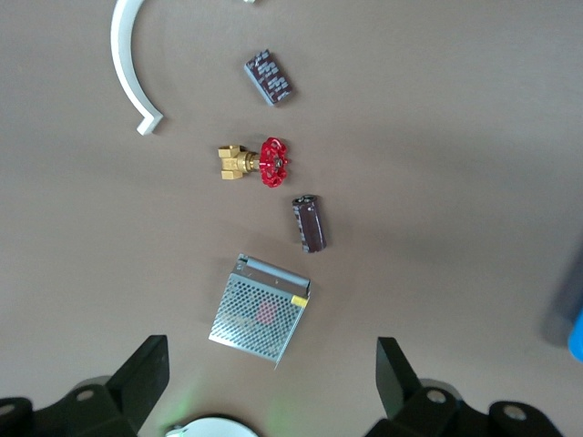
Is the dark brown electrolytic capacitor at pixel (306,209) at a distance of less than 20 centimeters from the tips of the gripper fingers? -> No.
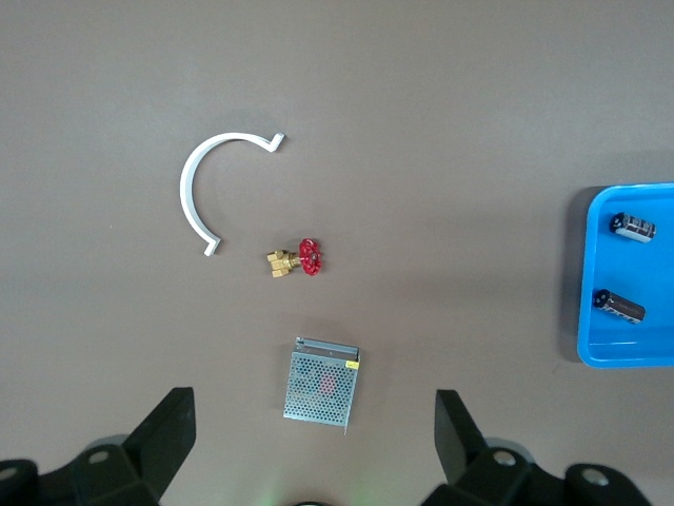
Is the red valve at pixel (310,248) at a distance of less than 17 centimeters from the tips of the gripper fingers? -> No.
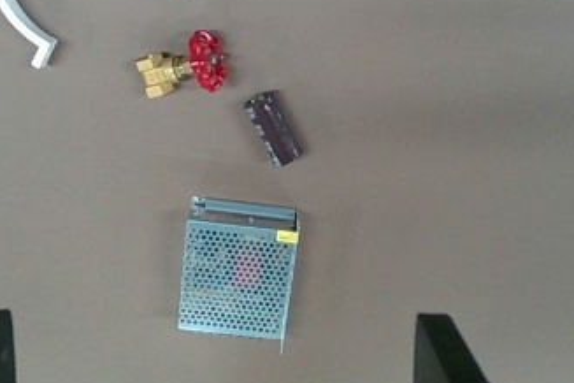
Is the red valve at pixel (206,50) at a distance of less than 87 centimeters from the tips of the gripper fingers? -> Yes.
